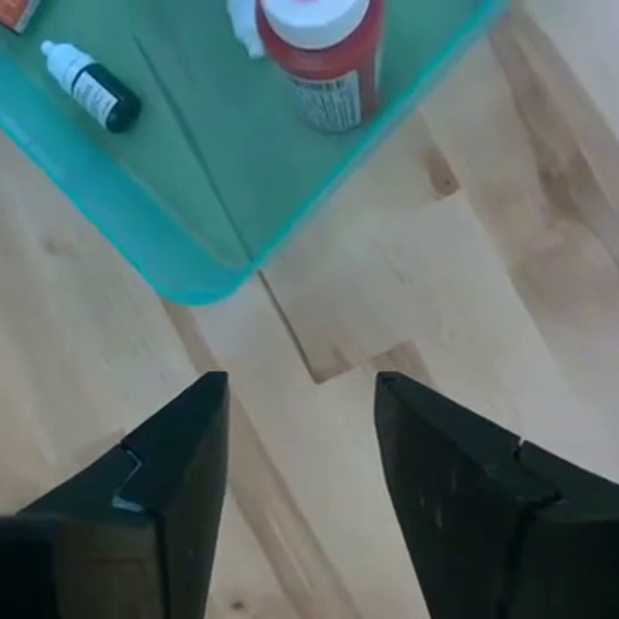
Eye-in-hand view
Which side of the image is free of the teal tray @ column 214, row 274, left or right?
right
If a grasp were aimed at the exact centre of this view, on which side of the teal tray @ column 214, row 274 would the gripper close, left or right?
right
